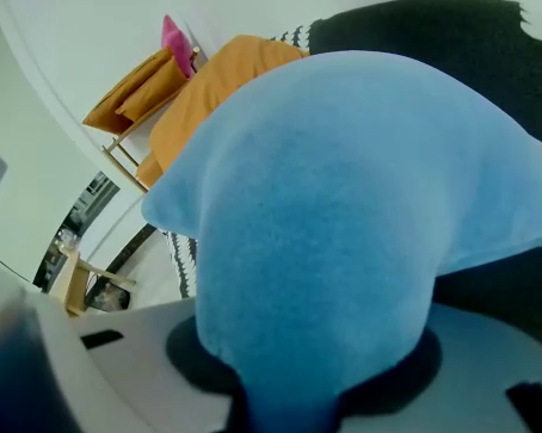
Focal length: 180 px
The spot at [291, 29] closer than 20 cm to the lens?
no
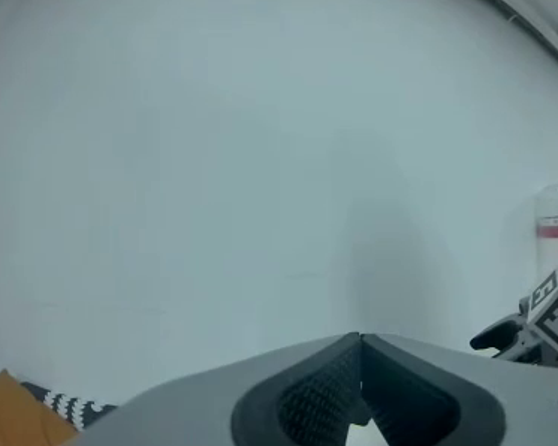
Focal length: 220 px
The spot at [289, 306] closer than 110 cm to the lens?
yes
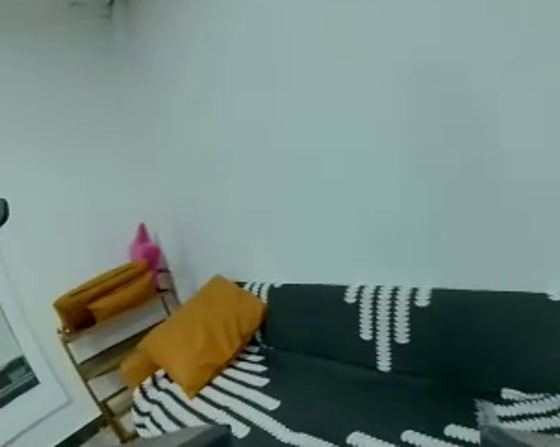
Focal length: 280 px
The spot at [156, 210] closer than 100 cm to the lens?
no
